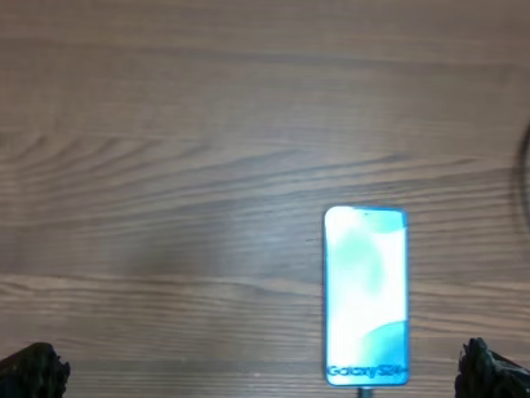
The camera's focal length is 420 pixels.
> In the approach direction, what's the distance between the fingertips and the phone at (365, 230)?
[A] 0.148 metres [B] 0.267 metres
[B] 0.267 metres
> How far left or right should I steer the arm to line up with the phone at (365, 230)?
[A] 0.091 metres left [B] 0.091 metres right
[B] 0.091 metres right
